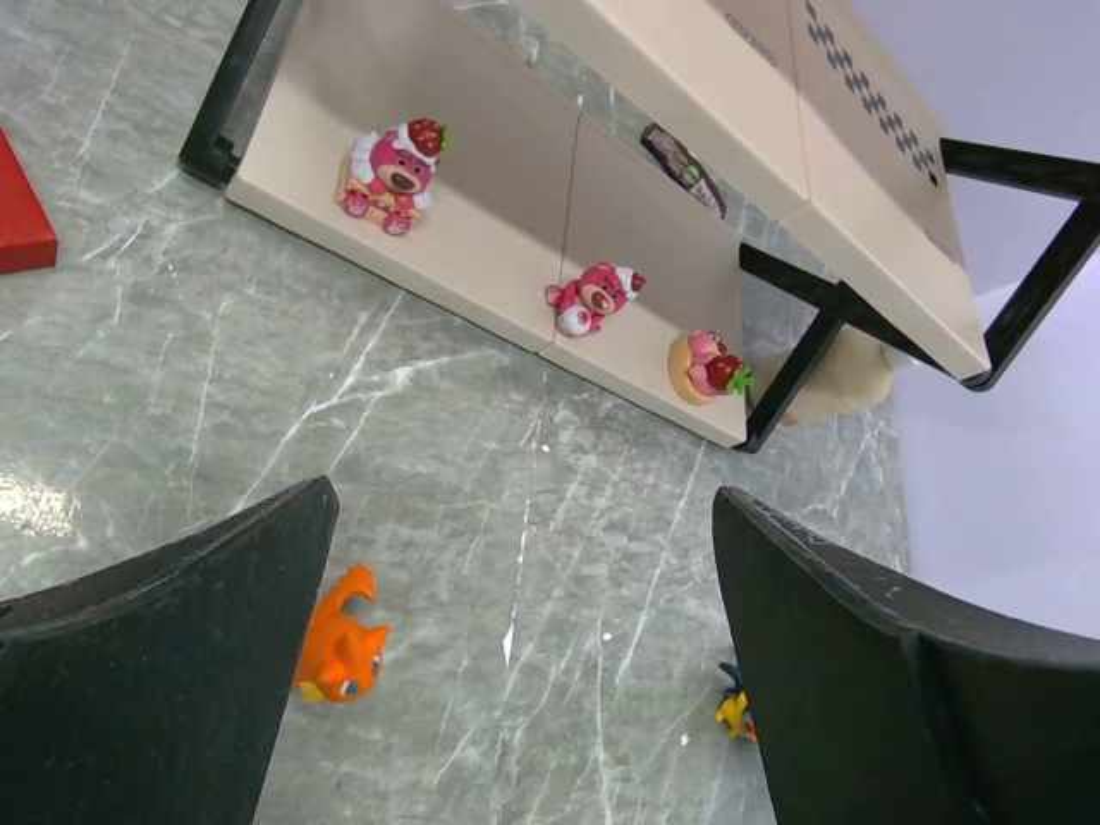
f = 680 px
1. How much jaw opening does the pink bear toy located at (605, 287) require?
approximately 3.4 centimeters
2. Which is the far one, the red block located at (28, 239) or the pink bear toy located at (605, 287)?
the pink bear toy
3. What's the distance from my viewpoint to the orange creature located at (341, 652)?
approximately 30.5 centimeters
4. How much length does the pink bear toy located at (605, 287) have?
approximately 6.6 centimeters
